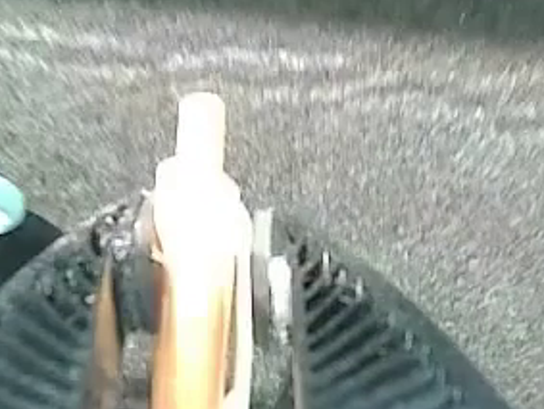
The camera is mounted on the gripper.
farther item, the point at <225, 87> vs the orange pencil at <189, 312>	point at <225, 87>
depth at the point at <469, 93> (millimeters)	204
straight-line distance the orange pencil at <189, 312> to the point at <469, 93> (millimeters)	104
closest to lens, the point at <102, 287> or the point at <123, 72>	point at <102, 287>
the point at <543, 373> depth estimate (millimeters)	215
